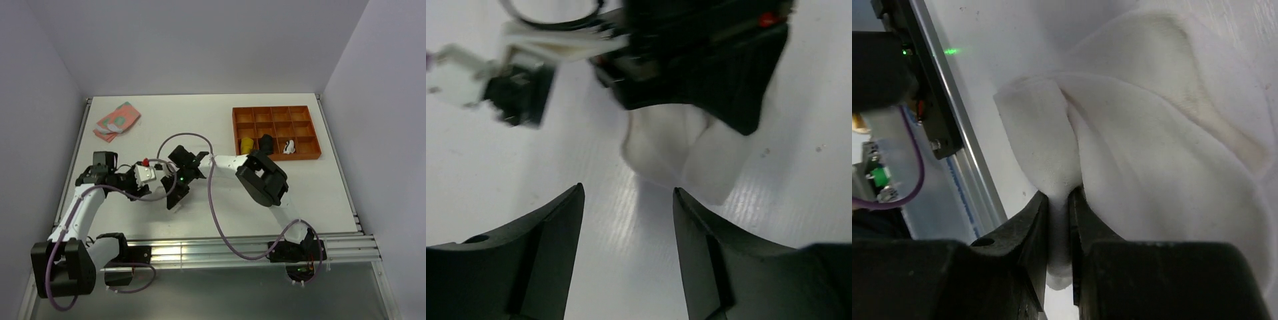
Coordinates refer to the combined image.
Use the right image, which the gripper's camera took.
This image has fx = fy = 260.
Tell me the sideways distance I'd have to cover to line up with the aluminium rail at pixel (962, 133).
0.099 metres to the left
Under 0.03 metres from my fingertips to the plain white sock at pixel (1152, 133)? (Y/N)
N
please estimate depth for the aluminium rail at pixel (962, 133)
0.249 metres
